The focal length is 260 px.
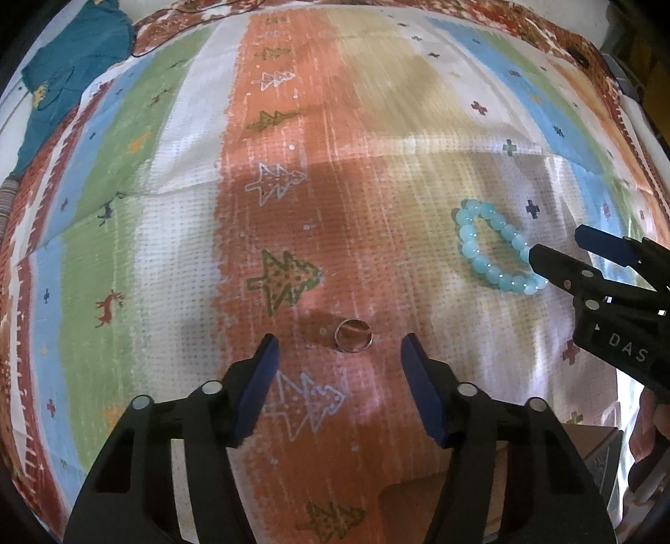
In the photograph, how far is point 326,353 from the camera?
129 millimetres

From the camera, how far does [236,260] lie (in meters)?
0.141

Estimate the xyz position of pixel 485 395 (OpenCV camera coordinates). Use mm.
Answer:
(49, 40, 70)

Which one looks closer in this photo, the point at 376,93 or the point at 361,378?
the point at 361,378

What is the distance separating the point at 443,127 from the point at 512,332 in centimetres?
16.1

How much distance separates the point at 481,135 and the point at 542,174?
0.216ft

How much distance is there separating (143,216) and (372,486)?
23.1cm

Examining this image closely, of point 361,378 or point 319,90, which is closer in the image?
point 361,378

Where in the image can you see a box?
(603, 465)

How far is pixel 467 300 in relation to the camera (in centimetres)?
14.0

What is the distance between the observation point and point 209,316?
0.130 metres

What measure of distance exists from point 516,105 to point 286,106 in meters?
0.251

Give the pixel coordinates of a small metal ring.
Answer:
[353, 333]

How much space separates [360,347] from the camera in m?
0.132

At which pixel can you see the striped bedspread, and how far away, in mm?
(167, 218), 145 mm

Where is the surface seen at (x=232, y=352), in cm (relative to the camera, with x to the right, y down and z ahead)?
(-5.7, 4.1, 12.5)

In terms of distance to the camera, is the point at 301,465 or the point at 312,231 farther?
the point at 312,231

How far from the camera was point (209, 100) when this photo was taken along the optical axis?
17.9 centimetres

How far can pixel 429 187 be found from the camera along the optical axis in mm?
158

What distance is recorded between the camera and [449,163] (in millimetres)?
162
